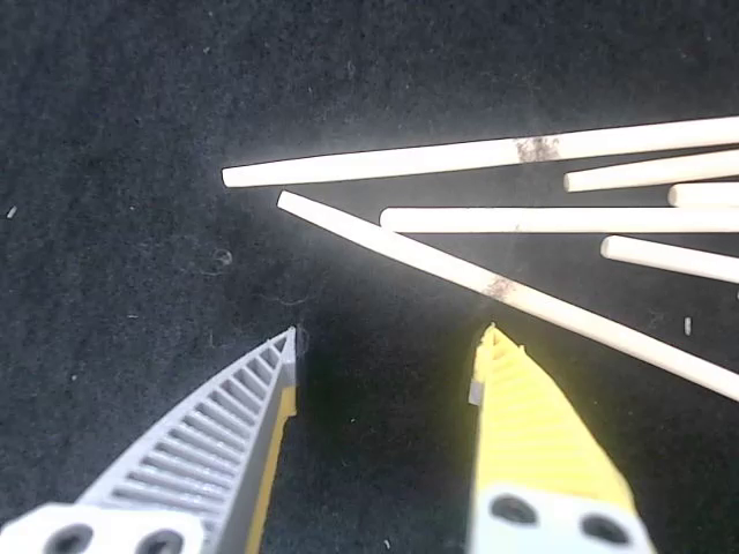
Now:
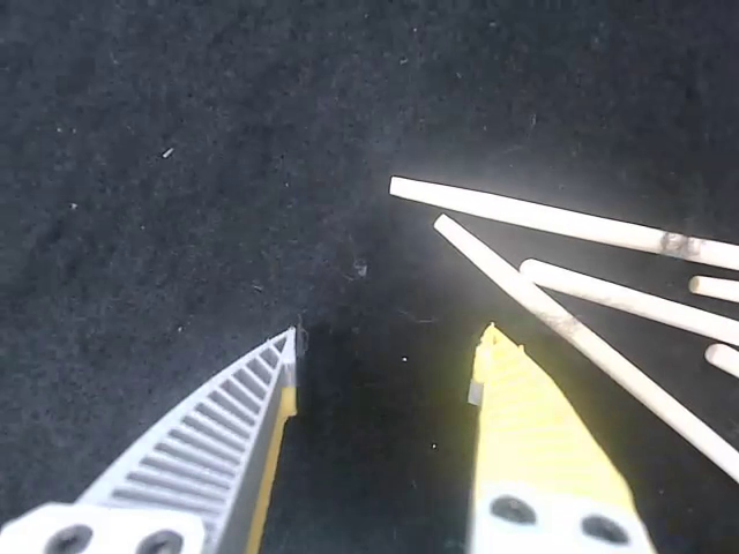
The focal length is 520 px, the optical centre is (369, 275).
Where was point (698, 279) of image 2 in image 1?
[568, 177]
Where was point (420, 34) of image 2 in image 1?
[215, 16]
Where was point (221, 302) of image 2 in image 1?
[104, 340]
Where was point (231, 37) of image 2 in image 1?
[37, 81]
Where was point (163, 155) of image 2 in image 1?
[8, 216]
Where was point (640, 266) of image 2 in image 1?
[507, 182]
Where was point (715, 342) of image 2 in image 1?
[606, 235]
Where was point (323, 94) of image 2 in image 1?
[139, 107]
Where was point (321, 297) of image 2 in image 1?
[198, 307]
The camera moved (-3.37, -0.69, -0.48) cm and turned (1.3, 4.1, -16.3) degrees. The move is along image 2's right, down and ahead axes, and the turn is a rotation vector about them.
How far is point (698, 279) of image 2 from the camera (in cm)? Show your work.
In image 1: (568, 177)
Lens distortion: small
Corrected for the turn = (568, 177) rotated by (-1.3, -4.1, 16.3) degrees = (543, 244)
Shift in x = 543 − 698 = -155 px
Pixels from centre = 543 − 369 = 174 px
Depth = (focal length × move right − pixels from centre × move ahead) ÷ shift = (520 × (-3.37) − 174 × (-0.48)) ÷ (-155) = (-1752.4 − (-83.52)) ÷ (-155) = -1668.88 ÷ (-155) = 10.8 cm
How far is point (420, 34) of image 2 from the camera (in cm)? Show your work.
In image 1: (215, 16)
Lens distortion: small
Corrected for the turn = (215, 16) rotated by (-1.3, -4.1, 16.3) degrees = (255, -12)
Shift in x = 255 − 420 = -165 px
Pixels from centre = 255 − 369 = -114 px
Depth = (focal length × move right − pixels from centre × move ahead) ÷ shift = (520 × (-3.37) − (-114) × (-0.48)) ÷ (-165) = (-1752.4 − 54.72) ÷ (-165) = -1807.12 ÷ (-165) = 11.0 cm
